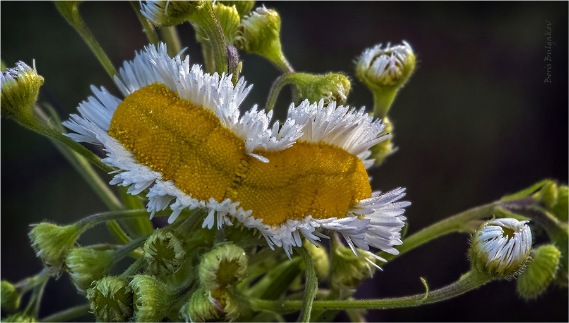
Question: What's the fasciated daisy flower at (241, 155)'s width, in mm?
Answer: 13 millimetres or so.

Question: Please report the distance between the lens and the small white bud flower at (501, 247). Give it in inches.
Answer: It's roughly 2.9 inches from the lens.

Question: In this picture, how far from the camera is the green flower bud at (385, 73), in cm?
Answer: It's about 8.6 centimetres away.

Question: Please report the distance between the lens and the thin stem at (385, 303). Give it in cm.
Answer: That's 7.4 centimetres.

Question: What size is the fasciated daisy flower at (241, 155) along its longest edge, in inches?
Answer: It comes to about 1.2 inches.

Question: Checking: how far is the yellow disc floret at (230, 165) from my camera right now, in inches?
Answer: Looks like 2.8 inches.

